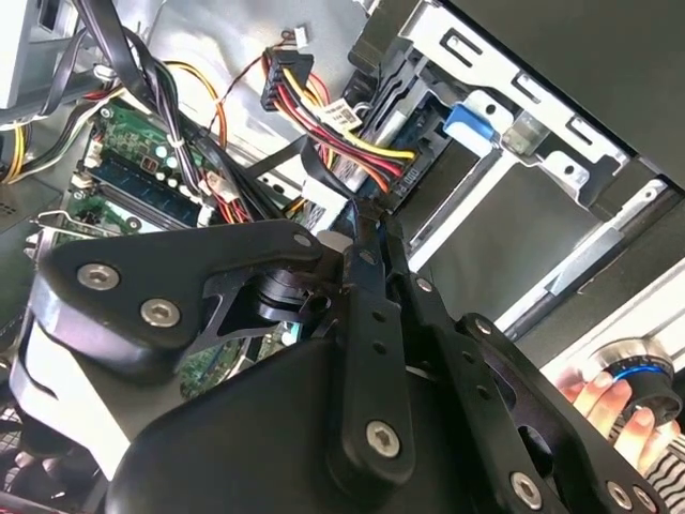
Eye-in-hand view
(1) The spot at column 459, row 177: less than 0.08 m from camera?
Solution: No
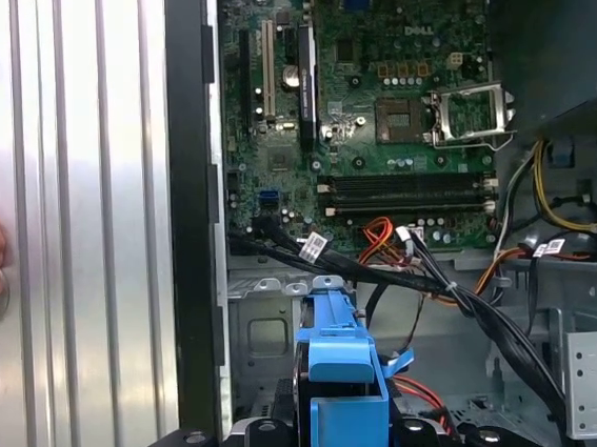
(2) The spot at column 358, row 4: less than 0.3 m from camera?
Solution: No
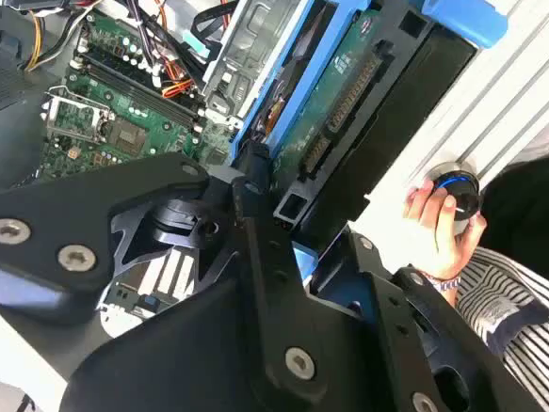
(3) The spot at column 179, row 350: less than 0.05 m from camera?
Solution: No
